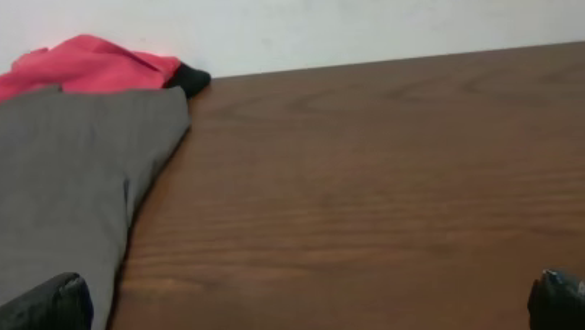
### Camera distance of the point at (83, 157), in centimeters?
42.4 cm.

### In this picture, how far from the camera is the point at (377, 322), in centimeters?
29.4 cm.

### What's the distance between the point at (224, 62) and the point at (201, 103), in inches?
2.9 in.

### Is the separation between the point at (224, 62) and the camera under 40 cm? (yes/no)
No.

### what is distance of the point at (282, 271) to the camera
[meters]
0.333 m.

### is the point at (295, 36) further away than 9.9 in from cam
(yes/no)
Yes.

